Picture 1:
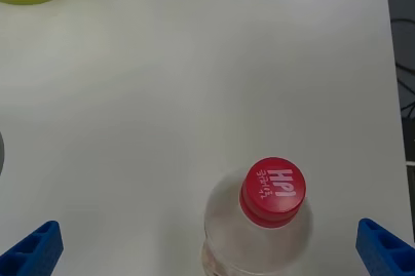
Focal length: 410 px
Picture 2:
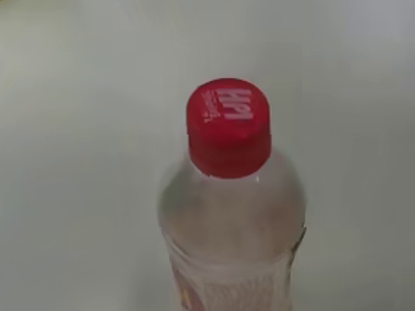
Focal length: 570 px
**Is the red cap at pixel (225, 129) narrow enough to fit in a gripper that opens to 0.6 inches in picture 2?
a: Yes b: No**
b

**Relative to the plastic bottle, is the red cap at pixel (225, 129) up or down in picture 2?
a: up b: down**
a

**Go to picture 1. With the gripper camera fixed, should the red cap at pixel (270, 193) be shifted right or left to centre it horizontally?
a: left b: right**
a

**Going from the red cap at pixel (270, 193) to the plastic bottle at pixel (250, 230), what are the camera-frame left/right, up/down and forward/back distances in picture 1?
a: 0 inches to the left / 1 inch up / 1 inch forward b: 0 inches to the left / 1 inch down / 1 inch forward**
b

